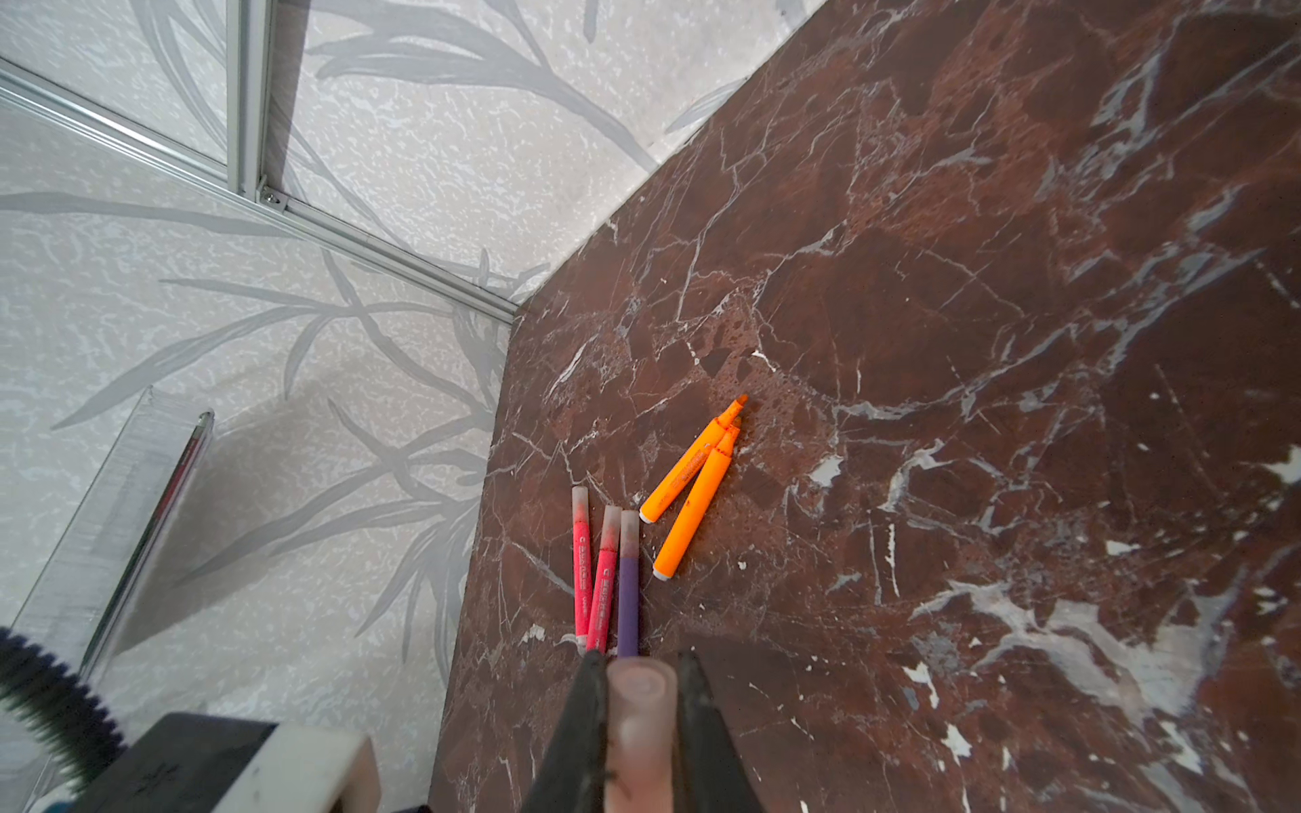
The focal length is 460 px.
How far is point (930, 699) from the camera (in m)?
0.198
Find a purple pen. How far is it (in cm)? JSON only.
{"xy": [630, 523], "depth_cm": 37.7}
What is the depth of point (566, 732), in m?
0.071
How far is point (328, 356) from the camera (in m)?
0.660
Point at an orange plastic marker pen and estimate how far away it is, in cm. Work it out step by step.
Pixel: (661, 498)
Endpoints: (643, 520), (746, 395)
Size in the image = √((746 − 643)² + (520 − 395)²) = 162 px
Real size ≈ 12.1 cm
Distance = focal length × real size / size in the image = 460 × 12.1 / 162 = 34.4 cm
